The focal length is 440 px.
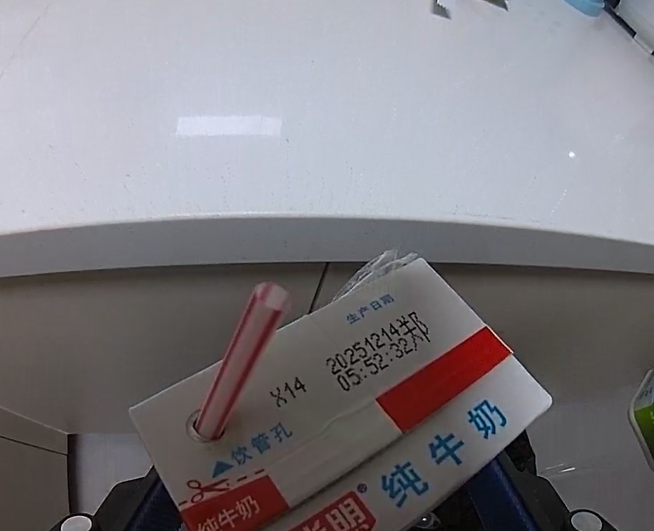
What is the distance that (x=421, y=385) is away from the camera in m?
0.070

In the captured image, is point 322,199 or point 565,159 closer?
point 322,199

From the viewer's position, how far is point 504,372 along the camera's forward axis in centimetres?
7.2

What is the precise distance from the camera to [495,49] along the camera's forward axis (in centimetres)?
29.3

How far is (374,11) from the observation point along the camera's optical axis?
28.3 centimetres

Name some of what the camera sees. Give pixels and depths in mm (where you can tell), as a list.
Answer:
- white milk carton (333, 425): 66 mm
- red-striped straw (239, 362)

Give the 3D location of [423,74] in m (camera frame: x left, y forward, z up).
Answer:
(-0.058, 0.249, 0.119)

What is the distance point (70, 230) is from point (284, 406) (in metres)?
0.143

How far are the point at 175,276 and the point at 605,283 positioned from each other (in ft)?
1.098

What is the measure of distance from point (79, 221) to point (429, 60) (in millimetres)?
225

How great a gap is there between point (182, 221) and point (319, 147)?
72 mm

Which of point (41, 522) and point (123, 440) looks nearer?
point (41, 522)

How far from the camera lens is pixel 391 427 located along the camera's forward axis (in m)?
0.066

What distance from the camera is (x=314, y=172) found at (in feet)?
0.633

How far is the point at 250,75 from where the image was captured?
0.220m

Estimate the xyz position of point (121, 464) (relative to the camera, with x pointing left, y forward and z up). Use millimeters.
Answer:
(454, 813, -420)

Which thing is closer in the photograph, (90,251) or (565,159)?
(90,251)

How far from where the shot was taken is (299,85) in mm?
222
